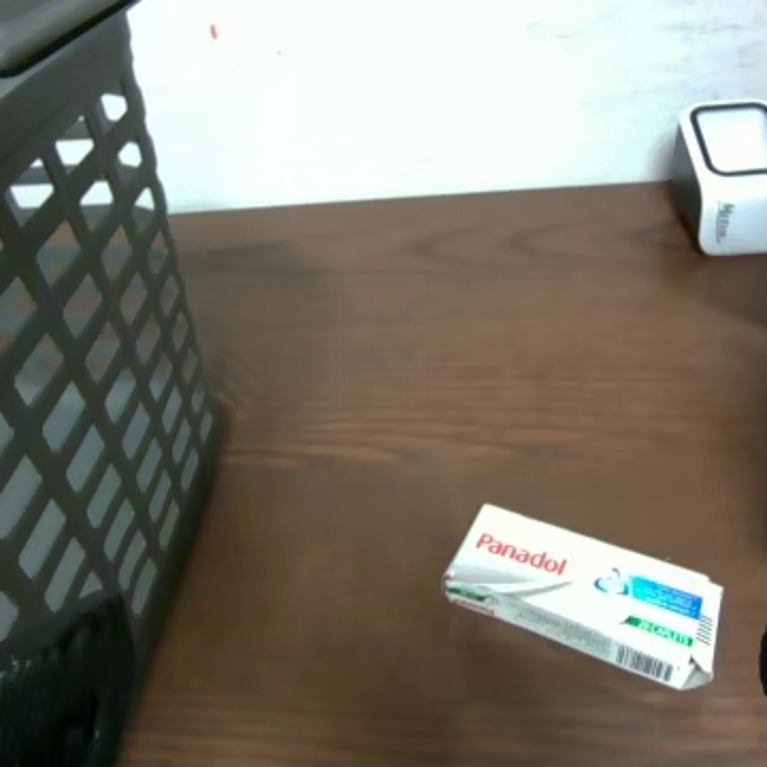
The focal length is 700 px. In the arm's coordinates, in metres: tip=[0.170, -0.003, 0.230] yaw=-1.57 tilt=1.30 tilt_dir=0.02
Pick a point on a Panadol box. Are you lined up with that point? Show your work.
Panadol box: pixel (627, 608)
Going straight down, the gripper lands: below the image
Gap right in the image ≈ 0.075 m
Gap up in the image ≈ 0.126 m
Image right, in the arm's axes = (cos(yaw), sin(yaw)) = (cos(-1.57), sin(-1.57)) = (0.001, -1.000)
Image up, in the arm's axes = (-sin(yaw), cos(yaw)) = (1.000, 0.001)
Move = gap right * image right + gap up * image up = 0.075 * (0.001, -1.000) + 0.126 * (1.000, 0.001) = (0.126, -0.075) m
Target = tip + move = (0.170, -0.003) + (0.126, -0.075) = (0.296, -0.078) m
Distance to move = sqrt(0.126^2 + (-0.075)^2) = 0.147 m
Lined up (within 0.02 m)? 0.147 >= 0.02, so no
